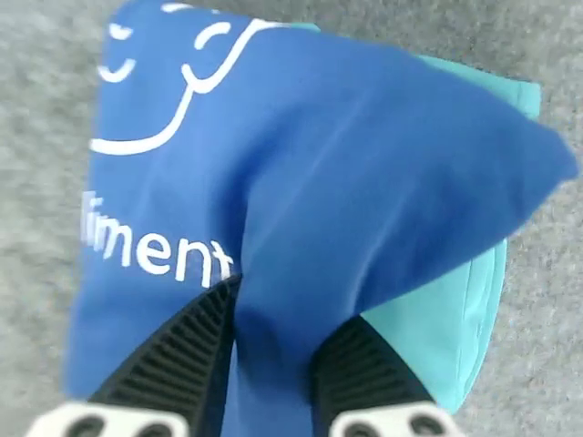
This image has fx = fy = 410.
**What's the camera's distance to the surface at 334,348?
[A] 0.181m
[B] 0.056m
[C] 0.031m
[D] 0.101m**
[D]

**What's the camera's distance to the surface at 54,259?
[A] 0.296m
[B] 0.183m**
[B]

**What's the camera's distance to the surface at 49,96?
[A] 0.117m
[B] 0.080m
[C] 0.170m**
[C]

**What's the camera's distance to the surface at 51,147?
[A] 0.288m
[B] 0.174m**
[B]

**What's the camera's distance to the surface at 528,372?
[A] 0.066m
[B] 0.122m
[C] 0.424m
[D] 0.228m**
[D]

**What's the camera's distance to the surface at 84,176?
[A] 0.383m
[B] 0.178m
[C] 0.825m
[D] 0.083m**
[B]

